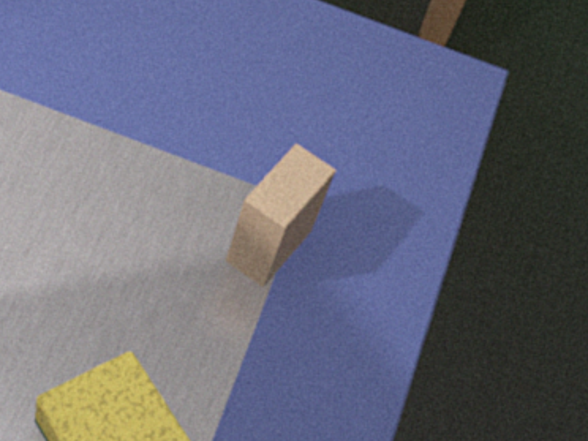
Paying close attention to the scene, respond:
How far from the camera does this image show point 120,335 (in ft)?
2.854

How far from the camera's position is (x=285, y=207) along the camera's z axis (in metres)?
0.858

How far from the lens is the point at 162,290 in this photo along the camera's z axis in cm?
89.7

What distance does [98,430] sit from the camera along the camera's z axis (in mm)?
790

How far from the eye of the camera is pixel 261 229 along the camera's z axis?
0.867 meters

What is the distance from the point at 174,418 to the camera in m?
0.807

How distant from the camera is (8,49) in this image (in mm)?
990

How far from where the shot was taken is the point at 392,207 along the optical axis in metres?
0.981

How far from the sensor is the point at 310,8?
1.078 m
